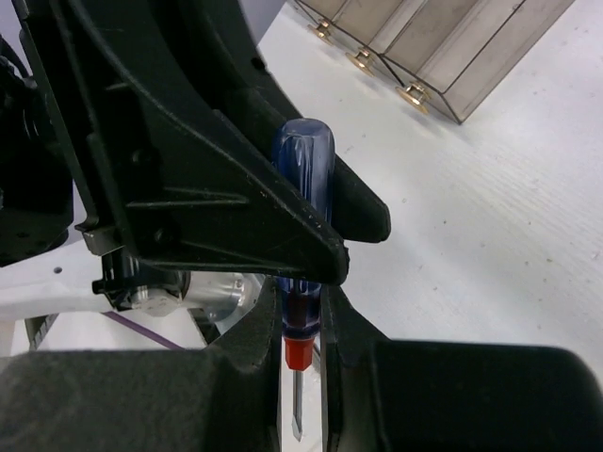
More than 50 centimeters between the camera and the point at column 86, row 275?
no
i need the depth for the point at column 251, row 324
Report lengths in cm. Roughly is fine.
9
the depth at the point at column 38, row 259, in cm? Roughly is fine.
34
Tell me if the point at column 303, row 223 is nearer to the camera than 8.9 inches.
yes
